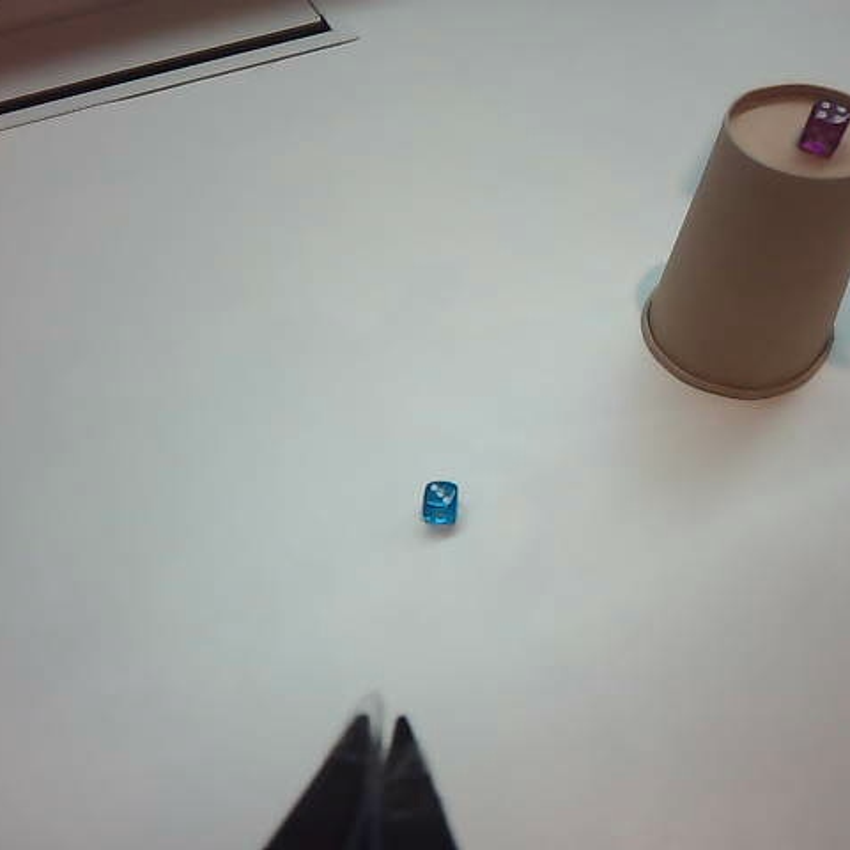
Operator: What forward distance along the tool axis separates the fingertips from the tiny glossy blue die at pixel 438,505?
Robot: 159 mm
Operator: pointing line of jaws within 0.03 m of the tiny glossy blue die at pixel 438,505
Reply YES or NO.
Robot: NO
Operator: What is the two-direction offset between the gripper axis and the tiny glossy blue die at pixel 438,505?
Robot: right: 2 mm, down: 75 mm
